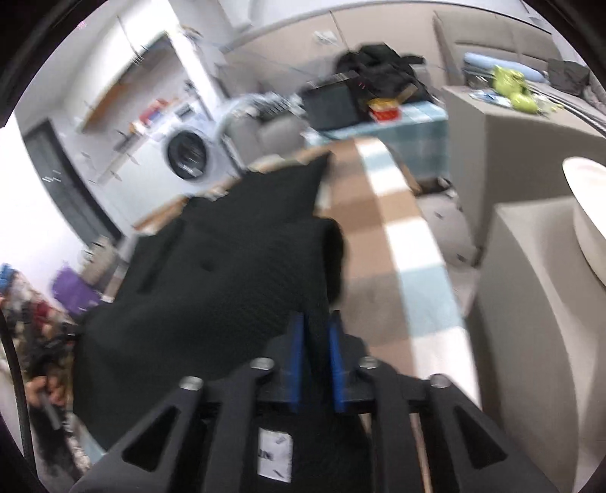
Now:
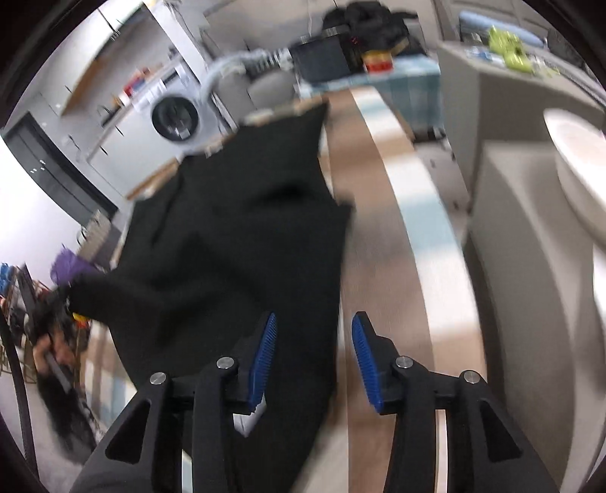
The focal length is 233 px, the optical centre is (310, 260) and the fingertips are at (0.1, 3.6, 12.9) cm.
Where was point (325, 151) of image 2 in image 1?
[323, 204]
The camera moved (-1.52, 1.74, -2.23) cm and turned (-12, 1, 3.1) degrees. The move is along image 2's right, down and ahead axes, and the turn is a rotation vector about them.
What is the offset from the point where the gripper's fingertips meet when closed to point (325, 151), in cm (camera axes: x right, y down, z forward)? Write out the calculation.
Same point in image 1: (323, 204)
Lens distortion: too large to triangulate
Depth ≈ 30.3 cm
Right of the camera ≈ 2.1 cm
Down from the camera ≈ -15.4 cm
From the fingertips = (right, down, depth) - fingertips = (2.1, -15.4, 30.3) - (0.1, 3.6, 12.9) = (2.0, -19.0, 17.4) cm
Would the fingertips close on that exact spot? no
